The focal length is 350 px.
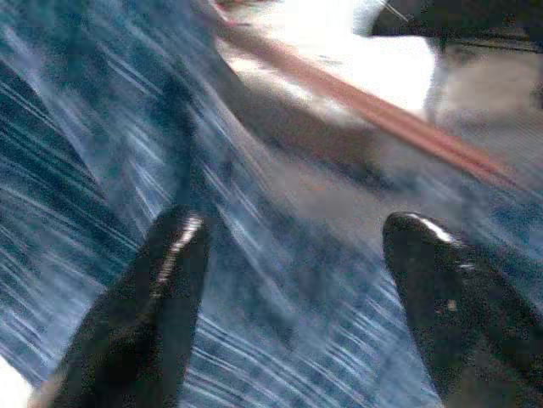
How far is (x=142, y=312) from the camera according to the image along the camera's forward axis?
6.0 cm

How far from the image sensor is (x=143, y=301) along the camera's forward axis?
6.2 centimetres

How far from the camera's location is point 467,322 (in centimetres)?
6.1

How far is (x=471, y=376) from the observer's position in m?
0.061

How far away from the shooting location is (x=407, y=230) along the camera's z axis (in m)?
0.091

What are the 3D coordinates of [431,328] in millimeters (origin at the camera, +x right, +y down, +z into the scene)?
(32, 26, 71)

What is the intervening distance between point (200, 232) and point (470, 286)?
6.0cm

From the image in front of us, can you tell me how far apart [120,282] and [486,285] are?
7.0 centimetres

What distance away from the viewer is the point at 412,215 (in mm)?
94

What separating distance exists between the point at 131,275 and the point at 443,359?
0.064 metres

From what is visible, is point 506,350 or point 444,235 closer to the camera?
point 506,350

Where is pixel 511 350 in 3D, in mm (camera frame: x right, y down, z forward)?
(38, 24, 56)

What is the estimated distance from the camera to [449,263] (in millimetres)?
73

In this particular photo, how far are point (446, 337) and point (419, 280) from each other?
0.017 m

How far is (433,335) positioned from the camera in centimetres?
7.0

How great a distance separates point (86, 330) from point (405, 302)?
0.228 ft

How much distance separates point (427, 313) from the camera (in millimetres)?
74

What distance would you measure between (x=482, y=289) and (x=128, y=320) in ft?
0.215

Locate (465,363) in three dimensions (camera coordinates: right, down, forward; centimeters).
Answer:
(3.4, 2.9, 6.2)
